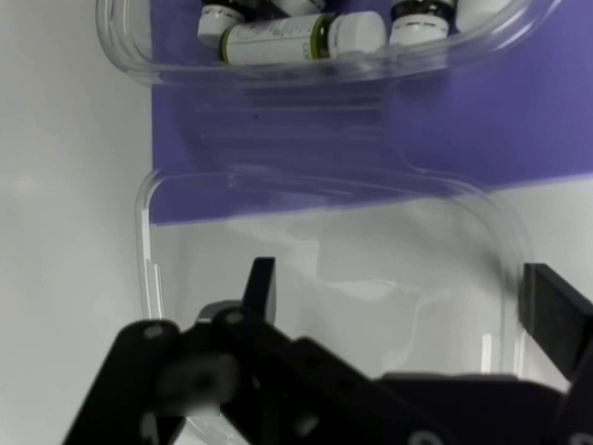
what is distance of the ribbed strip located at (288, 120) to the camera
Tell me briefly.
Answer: The depth of the ribbed strip located at (288, 120) is 22.2 cm.
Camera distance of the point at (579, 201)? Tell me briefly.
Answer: Seen from the camera, the point at (579, 201) lies at a depth of 15.9 cm.
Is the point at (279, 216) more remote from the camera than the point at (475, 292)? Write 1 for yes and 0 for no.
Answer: 1
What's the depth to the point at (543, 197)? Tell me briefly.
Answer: The estimated depth of the point at (543, 197) from the camera is 16.5 cm.
